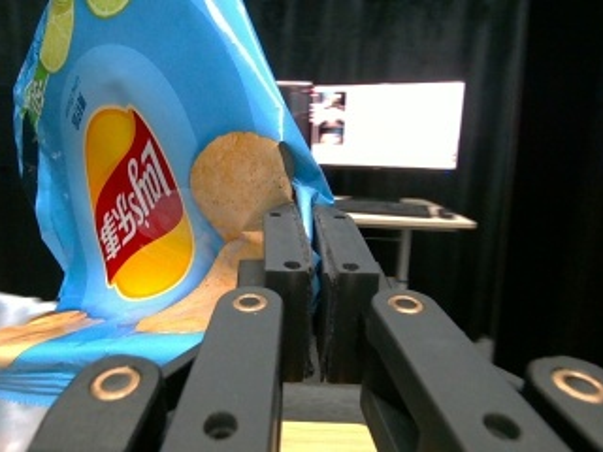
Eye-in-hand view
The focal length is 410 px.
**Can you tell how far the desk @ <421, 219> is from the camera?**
150cm.

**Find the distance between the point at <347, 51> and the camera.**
193cm.

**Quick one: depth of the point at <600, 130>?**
106cm.

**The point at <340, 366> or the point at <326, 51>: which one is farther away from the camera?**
The point at <326, 51>.

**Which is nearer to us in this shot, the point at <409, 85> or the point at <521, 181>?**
The point at <521, 181>.

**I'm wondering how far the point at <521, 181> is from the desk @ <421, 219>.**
41cm.

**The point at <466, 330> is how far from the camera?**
222cm.

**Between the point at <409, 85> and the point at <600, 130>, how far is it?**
80cm.

